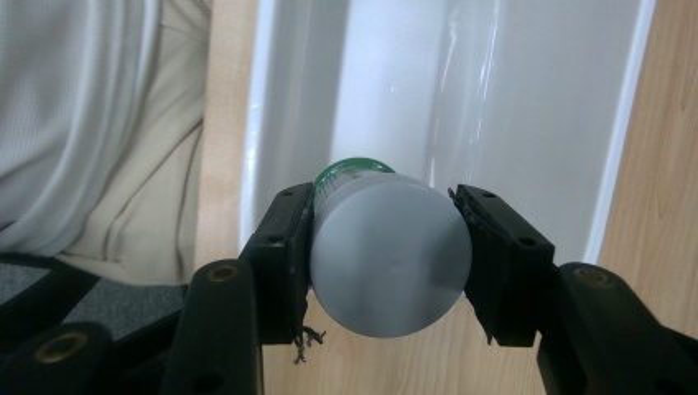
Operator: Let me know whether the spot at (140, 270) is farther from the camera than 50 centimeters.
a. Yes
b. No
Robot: b.
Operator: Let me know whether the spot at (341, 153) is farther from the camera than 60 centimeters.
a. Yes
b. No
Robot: b.
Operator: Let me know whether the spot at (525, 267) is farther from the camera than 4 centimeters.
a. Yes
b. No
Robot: a.
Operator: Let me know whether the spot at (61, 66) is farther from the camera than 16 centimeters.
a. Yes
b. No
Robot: a.
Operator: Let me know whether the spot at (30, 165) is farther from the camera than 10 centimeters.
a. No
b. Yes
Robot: b.
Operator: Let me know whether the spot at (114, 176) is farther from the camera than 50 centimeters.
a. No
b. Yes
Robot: a.
